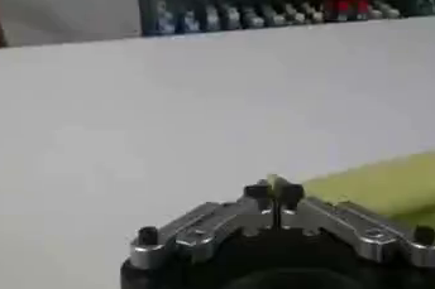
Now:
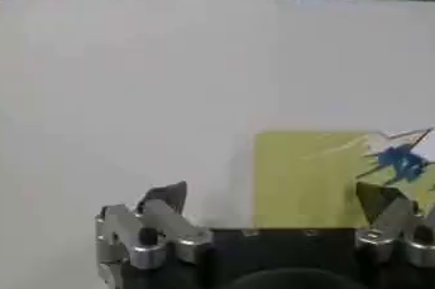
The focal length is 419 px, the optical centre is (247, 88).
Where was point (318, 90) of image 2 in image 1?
[200, 122]
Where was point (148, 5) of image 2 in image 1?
[8, 62]
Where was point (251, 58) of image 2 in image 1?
[130, 102]
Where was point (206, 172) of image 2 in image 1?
[101, 222]
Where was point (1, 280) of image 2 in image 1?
out of view
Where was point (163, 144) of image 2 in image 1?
[50, 204]
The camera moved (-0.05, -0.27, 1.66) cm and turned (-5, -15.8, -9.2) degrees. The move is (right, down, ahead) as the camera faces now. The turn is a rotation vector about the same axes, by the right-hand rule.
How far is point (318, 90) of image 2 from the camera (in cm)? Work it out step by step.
In image 1: (200, 122)
Lens distortion: small
Corrected for the turn = (200, 122) rotated by (5, 15.8, 9.2) degrees = (314, 87)
Shift in x = 314 - 318 = -4 px, too small to triangulate
Depth ≈ 35.8 cm
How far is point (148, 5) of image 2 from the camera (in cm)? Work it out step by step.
In image 1: (8, 62)
Lens distortion: small
Corrected for the turn = (8, 62) rotated by (5, 15.8, 9.2) degrees = (150, 4)
Shift in x = 150 - 148 = 2 px, too small to triangulate
Depth ≈ 53.5 cm
